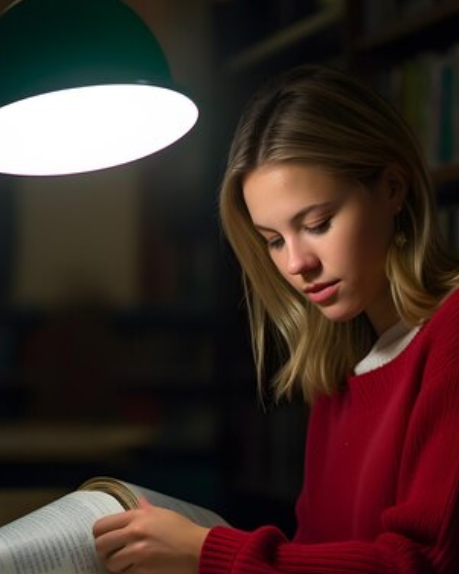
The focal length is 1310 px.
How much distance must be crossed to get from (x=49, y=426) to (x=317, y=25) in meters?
2.26

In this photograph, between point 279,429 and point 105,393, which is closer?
point 279,429

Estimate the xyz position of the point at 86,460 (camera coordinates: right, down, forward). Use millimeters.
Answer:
(-522, 630, 4766)

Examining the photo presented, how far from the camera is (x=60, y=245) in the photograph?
16.1ft

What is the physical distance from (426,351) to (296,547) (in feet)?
1.05

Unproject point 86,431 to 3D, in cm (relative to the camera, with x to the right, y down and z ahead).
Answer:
(-52, 52, 476)

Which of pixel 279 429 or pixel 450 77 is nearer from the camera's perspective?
pixel 450 77

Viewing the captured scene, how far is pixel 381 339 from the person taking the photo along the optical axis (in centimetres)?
161

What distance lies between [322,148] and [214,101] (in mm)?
2135

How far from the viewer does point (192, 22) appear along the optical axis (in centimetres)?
497

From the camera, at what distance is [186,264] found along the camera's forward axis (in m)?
4.71

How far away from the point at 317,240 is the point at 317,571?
0.46m

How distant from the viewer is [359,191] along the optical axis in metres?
1.51

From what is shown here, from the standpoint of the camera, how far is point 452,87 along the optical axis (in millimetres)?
2487

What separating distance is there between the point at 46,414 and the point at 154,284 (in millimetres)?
618

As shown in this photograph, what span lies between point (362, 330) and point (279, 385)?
163 millimetres

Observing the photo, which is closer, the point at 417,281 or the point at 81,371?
the point at 417,281

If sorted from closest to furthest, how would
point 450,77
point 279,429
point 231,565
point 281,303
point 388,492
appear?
point 231,565
point 388,492
point 281,303
point 450,77
point 279,429

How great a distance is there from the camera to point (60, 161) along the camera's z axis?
1.47m

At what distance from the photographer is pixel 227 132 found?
11.4 feet

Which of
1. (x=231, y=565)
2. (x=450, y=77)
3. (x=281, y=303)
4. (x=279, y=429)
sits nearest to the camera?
(x=231, y=565)

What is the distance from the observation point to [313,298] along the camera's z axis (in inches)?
60.9

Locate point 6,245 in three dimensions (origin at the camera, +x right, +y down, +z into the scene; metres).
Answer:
(-0.84, -0.16, 4.94)
